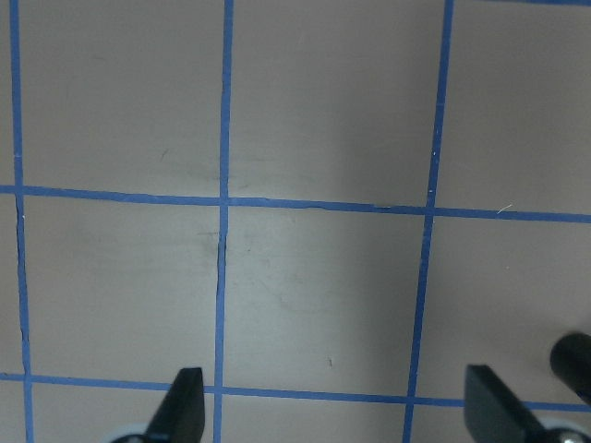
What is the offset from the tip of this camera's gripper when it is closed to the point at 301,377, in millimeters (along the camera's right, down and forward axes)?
(-9, 137, 369)

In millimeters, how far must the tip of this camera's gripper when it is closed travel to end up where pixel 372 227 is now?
352

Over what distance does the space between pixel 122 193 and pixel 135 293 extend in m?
0.12

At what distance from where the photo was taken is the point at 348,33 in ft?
1.54

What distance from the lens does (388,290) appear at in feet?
1.68

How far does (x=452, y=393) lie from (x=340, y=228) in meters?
0.25

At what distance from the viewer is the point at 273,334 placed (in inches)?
20.55

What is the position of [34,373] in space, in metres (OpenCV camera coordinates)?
(-0.332, 0.192, 0.533)

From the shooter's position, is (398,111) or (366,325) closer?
(398,111)

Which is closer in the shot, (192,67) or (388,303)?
(192,67)

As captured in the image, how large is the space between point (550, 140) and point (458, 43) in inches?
6.00

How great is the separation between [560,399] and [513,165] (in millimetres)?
301

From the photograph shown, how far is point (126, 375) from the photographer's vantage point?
1.745ft

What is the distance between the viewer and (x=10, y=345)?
1.732 ft

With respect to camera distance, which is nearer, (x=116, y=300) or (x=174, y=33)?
(x=174, y=33)

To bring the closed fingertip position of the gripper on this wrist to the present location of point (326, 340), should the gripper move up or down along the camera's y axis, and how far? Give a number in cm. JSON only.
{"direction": "down", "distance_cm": 8.8}

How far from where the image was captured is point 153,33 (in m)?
0.47

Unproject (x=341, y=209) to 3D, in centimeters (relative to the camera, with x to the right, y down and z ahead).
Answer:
(4.9, -1.3, 49.8)

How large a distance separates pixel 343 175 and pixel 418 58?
0.502 feet

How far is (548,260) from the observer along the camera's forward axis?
505 mm

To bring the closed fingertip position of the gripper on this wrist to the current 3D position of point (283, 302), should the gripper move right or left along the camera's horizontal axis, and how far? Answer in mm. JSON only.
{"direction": "left", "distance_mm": 31}

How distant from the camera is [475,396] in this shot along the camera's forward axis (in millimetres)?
137

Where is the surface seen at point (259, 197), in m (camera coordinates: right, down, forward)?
(-0.046, -0.027, 0.498)

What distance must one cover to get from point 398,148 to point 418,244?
11.5cm

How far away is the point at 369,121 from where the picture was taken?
48.3 cm
